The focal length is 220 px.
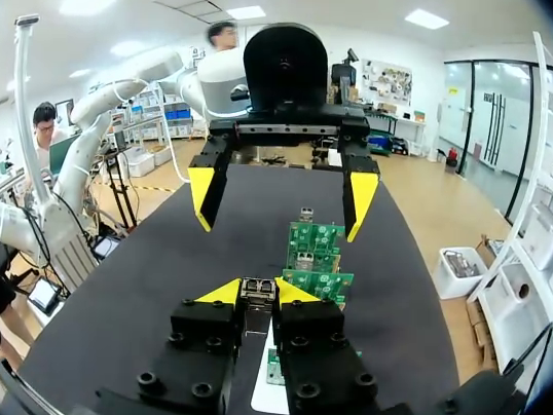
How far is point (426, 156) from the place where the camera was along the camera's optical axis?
11.675 ft

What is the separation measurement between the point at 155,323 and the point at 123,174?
3.05 m

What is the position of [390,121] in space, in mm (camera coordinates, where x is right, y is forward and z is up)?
(2188, 3518, 1621)

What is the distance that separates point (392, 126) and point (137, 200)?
170.40 inches

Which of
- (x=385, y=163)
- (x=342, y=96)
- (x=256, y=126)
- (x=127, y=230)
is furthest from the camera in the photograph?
(x=385, y=163)

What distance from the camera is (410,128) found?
139.22 inches

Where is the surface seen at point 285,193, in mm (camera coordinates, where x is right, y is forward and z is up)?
(25, 625, 40)

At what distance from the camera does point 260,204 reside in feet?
1.88

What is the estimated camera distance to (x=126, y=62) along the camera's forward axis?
3.44 meters

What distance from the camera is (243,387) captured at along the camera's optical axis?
0.19 meters

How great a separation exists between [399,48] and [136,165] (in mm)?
4986

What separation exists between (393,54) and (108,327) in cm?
479.9

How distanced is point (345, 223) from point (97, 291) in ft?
1.43

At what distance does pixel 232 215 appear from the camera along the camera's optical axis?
529mm

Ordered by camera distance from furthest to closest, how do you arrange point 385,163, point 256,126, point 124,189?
point 385,163
point 124,189
point 256,126

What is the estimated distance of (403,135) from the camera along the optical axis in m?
3.63

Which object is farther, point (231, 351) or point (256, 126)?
point (256, 126)

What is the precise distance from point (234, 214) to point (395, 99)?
4.25m

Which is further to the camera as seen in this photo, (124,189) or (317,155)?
(317,155)

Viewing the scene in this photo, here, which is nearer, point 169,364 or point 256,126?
point 169,364

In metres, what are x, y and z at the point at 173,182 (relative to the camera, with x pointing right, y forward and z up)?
(-1.258, 2.435, 0.306)

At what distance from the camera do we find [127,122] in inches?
109.28

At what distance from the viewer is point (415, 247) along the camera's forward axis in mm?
416
